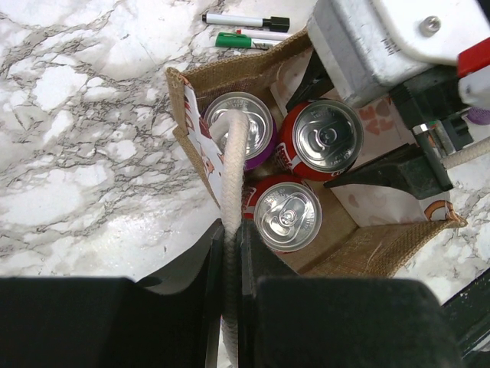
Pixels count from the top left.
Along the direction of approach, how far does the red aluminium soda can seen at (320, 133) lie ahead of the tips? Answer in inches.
4.1
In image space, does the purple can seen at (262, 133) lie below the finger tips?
No.
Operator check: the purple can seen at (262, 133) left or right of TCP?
right
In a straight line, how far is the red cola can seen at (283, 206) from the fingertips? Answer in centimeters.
9.1
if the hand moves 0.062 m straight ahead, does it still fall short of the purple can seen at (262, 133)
Yes.
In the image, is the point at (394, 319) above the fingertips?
No.
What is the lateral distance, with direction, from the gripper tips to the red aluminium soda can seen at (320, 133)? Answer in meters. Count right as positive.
0.066
